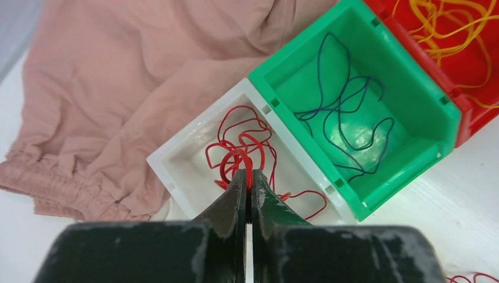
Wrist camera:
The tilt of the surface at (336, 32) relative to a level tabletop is 84 deg.
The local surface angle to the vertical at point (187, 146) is 3 deg.
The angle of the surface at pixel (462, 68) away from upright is 89 deg.
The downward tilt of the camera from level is 83 deg.
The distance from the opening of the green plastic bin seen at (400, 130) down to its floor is 0.07 m.
